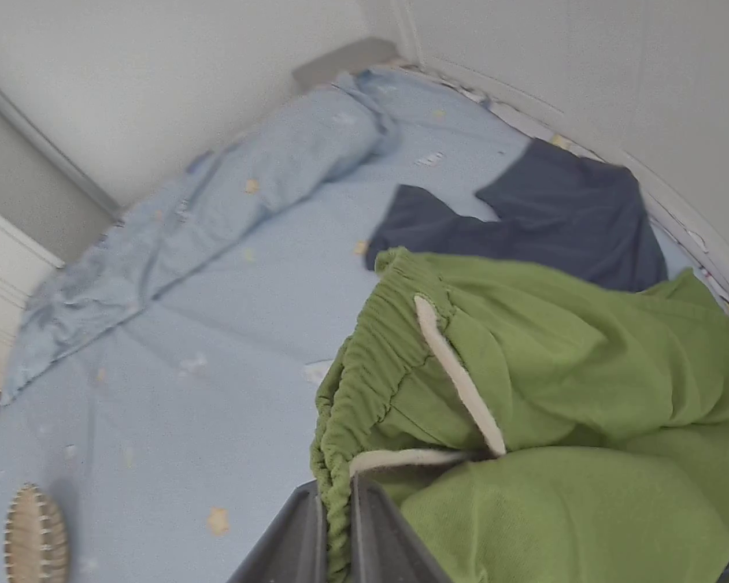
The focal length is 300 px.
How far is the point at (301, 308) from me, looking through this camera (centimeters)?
42.1 centimeters

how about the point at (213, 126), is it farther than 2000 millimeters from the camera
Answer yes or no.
No

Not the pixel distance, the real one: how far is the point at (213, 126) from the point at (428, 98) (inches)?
43.1 inches

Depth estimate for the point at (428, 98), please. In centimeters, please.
64.8 centimeters

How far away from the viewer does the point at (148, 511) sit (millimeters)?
296 millimeters

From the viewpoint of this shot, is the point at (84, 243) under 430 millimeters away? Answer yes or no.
No

